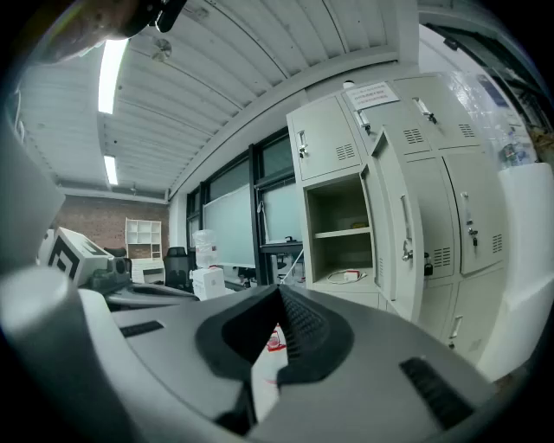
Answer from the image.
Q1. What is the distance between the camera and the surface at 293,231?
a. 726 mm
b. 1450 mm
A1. b

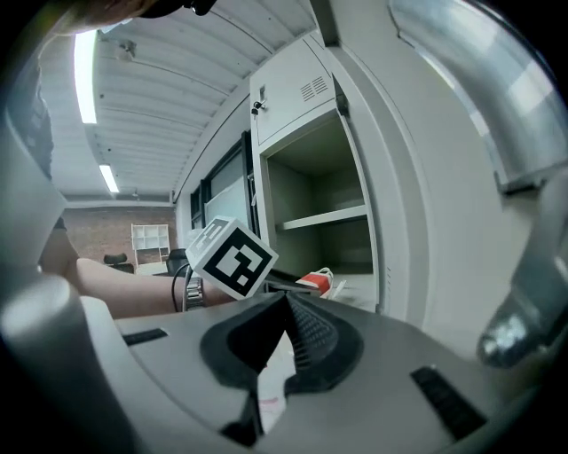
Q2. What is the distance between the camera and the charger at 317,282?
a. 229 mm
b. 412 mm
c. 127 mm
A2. a

